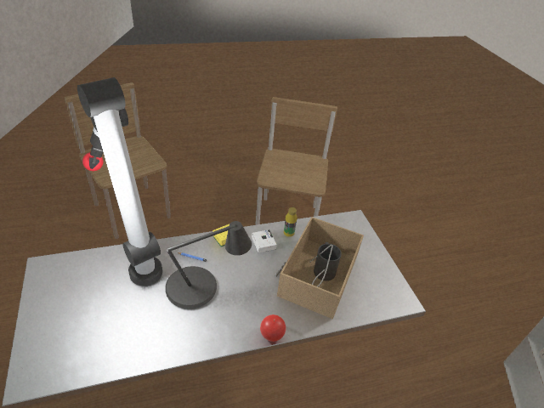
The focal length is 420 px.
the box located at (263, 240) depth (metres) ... 1.6
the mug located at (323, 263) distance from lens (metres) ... 1.4
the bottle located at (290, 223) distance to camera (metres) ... 1.6
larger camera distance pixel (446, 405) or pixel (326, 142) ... pixel (326, 142)
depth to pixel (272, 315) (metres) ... 1.3
